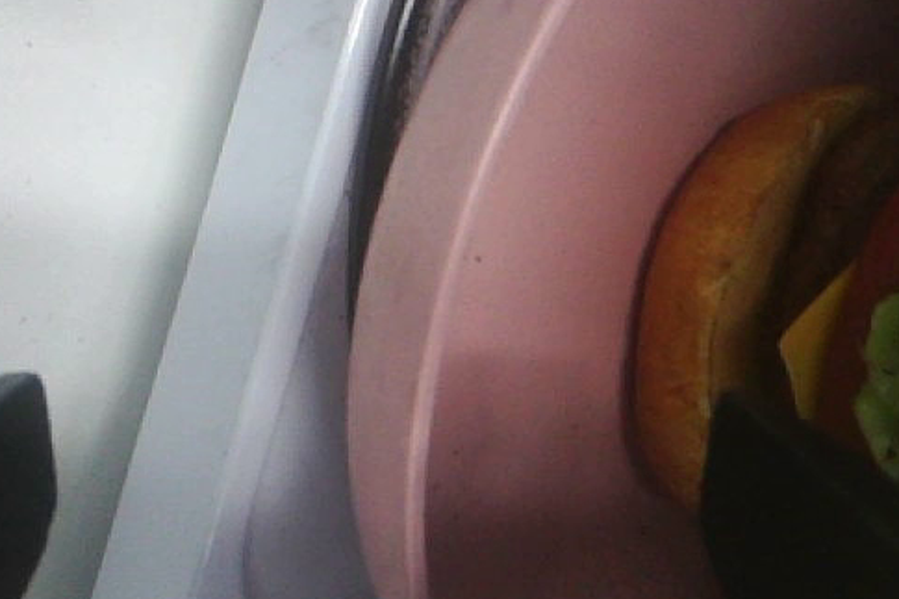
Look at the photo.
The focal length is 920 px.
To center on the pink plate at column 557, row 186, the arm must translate right.
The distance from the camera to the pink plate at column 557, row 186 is 18 cm.
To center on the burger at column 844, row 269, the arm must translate right.
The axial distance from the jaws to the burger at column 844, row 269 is 6 cm.
